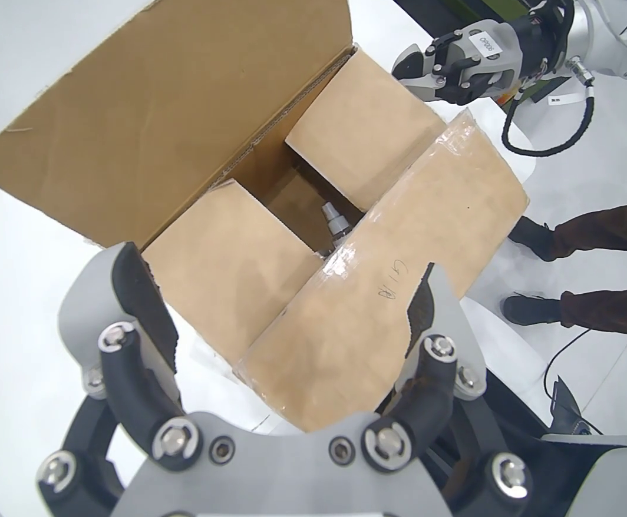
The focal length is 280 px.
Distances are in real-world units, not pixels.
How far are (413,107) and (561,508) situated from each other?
74.3cm

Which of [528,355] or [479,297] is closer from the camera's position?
[528,355]

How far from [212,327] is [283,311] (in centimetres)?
6.4

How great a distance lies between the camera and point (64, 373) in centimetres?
33.1

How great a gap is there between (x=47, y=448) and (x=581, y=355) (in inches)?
64.88

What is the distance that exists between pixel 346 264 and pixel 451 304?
135 millimetres

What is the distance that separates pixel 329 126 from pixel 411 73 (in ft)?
0.340

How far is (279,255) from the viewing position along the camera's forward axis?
249 millimetres

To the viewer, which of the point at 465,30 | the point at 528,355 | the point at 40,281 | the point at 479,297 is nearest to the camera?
the point at 465,30

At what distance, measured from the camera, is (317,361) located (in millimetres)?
233

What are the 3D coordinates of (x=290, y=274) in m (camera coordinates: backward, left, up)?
(-0.249, 0.020, -0.014)

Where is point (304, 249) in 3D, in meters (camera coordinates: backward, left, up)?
(-0.254, 0.008, 0.008)

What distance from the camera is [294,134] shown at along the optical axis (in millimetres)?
301

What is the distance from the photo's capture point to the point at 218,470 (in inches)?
2.07

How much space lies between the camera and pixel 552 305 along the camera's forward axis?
41.10 inches

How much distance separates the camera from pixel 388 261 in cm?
24.8

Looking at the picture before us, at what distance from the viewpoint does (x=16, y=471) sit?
31.1 cm

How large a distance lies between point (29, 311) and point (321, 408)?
1.315ft

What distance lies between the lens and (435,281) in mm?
116

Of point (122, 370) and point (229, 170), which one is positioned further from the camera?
point (229, 170)

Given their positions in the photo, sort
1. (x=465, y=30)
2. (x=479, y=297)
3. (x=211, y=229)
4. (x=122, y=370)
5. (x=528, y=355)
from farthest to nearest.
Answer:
(x=479, y=297) > (x=528, y=355) > (x=465, y=30) > (x=211, y=229) > (x=122, y=370)

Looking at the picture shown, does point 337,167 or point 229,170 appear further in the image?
point 337,167

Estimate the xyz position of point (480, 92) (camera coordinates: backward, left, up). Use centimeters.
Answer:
(-28.0, -16.5, 16.3)
